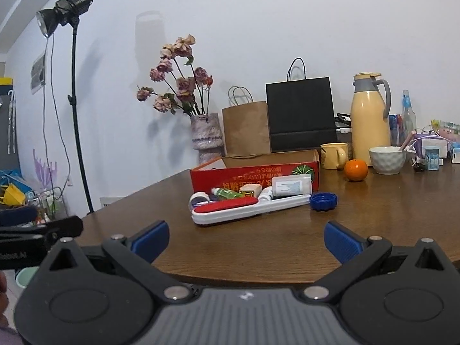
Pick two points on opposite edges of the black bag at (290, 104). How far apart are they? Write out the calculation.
Physical span ≈ 25.1 cm
Edge pixels: (267, 107), (332, 100)
Apparent span = √((332 − 267)² + (107 − 100)²) = 65 px
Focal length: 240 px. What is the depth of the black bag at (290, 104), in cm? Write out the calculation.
Distance = focal length × physical span ÷ apparent span = 240 × 25.1 ÷ 65 = 92.7 cm
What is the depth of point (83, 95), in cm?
129.9
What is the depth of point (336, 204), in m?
0.43
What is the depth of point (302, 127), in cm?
88.1
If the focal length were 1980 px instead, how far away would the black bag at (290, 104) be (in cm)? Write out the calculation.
Distance = focal length × physical span ÷ apparent span = 1980 × 25.1 ÷ 65 = 764.6 cm
